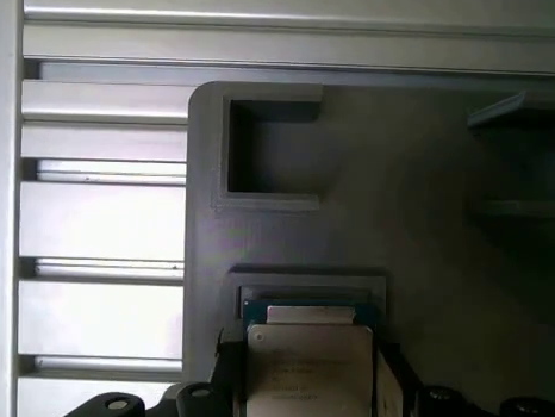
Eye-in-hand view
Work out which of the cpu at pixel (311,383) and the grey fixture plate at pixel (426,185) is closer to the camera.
cpu
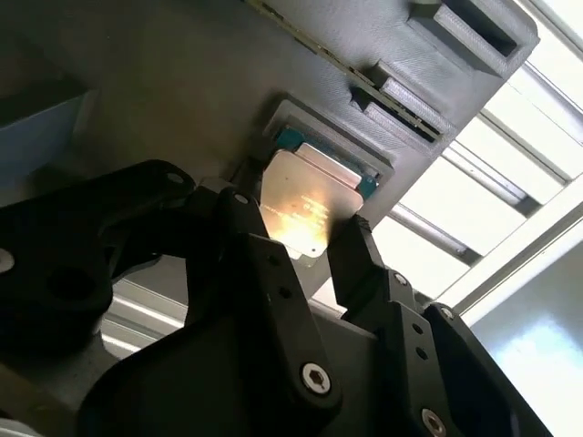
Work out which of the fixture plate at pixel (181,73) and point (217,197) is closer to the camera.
point (217,197)
